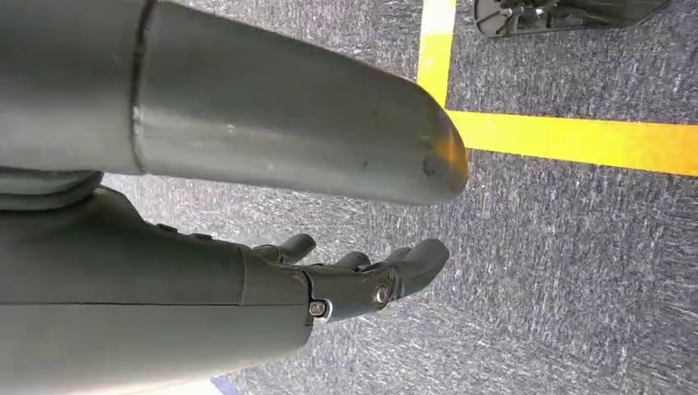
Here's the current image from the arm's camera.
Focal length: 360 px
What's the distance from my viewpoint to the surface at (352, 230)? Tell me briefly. Around 76.4 cm.
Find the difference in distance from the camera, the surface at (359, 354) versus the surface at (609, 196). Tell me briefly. Something like 35.0 cm.
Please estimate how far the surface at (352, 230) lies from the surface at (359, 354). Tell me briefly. That's roughly 29.5 cm.
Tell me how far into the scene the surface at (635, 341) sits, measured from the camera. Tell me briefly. Roughly 47.5 cm.
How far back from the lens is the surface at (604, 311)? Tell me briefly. Maybe 49.1 cm.
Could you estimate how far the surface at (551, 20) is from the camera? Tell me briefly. I'd say 45.5 cm.
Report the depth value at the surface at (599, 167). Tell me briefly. 46.6 cm, roughly.
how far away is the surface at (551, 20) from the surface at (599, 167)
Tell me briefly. Roughly 20.2 cm.
